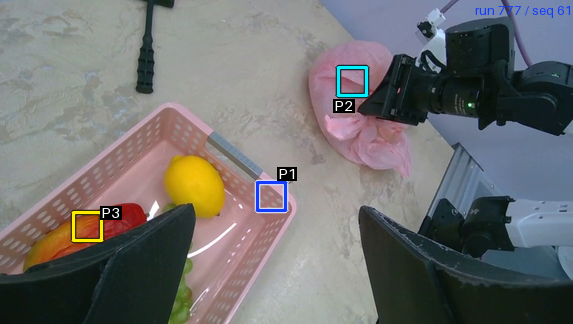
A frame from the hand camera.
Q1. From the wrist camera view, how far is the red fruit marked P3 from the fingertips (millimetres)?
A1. 248 millimeters

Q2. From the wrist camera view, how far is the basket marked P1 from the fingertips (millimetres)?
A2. 233 millimeters

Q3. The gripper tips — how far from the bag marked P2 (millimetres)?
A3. 440 millimeters

